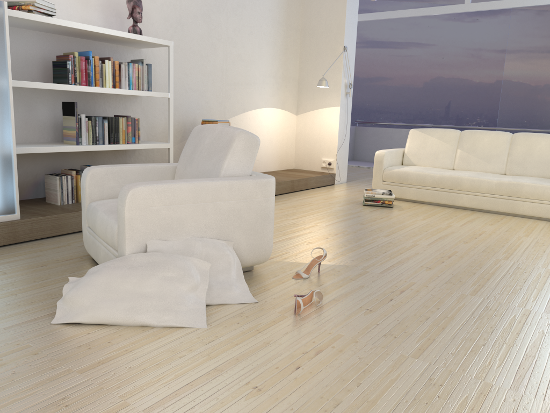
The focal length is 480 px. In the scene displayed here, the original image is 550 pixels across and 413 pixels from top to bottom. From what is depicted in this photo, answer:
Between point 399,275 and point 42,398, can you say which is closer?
point 42,398

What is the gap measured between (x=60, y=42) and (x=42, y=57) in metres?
0.21

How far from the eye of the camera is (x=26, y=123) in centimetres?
386

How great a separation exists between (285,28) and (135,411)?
5883mm

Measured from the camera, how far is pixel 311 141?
22.7 feet

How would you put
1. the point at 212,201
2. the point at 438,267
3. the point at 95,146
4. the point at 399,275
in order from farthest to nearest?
the point at 95,146 → the point at 438,267 → the point at 399,275 → the point at 212,201

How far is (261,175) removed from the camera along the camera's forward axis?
110 inches

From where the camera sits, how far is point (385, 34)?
12.6 m

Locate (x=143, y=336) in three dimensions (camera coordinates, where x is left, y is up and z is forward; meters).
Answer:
(0.55, -0.54, 1.98)

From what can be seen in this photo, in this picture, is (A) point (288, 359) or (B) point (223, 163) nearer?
(A) point (288, 359)

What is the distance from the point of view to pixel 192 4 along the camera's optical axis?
509 cm

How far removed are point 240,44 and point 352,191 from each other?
232cm

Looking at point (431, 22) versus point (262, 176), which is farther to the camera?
point (431, 22)

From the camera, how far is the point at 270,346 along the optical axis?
76.8 inches

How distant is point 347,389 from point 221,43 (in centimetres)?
471

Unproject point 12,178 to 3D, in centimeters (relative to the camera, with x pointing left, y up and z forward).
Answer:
(175, 18, 317)

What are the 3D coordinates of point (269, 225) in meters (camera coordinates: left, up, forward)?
(0.03, -0.11, 2.76)

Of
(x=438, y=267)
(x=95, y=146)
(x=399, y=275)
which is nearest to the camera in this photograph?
(x=399, y=275)

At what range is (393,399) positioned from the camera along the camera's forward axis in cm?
161

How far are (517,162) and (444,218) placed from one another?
1360 millimetres

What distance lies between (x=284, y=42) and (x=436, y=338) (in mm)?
5277

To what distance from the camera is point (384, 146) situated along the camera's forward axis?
10.2 m

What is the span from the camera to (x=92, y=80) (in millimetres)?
3841
